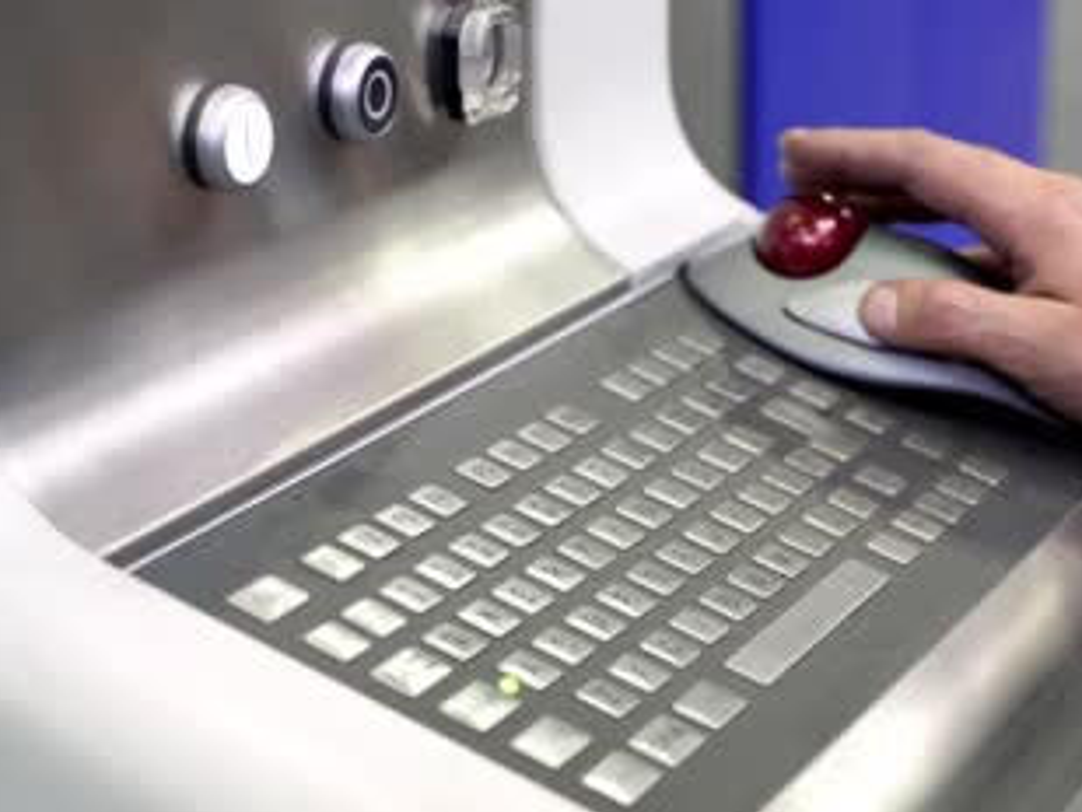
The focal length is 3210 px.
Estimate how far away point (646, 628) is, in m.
1.008
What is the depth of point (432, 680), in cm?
96.4
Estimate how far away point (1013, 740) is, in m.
1.023
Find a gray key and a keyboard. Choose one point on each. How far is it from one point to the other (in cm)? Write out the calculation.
Gray key: at (807, 621), depth ≈ 103.3 cm
Keyboard: at (635, 558), depth ≈ 104.3 cm
Offset in the image plane ≈ 5.9 cm
Depth offset = 104.3 - 103.3 = 1.0 cm
Total distance = √(offset in the image plane² + depth offset²) = √(5.9² + 1.0²) = 6.0 cm
